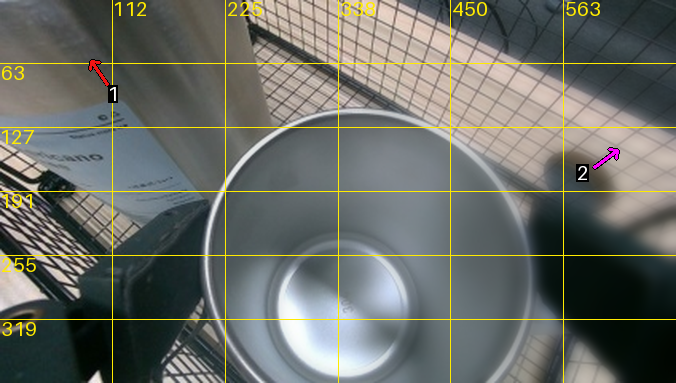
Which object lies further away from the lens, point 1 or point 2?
Point 2
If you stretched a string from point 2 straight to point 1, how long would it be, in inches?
13 inches
